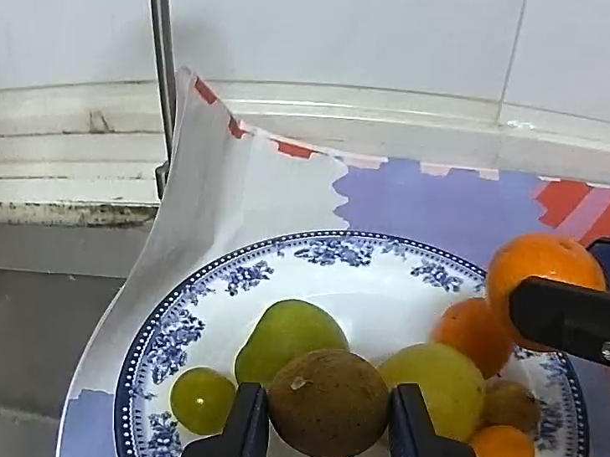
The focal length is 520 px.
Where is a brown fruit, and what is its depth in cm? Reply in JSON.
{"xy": [326, 403], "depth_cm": 11.3}
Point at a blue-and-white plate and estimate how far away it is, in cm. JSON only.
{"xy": [386, 290], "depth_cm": 28.8}
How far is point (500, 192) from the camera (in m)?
0.372
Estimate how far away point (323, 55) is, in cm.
34.4
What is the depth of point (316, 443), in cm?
11.6
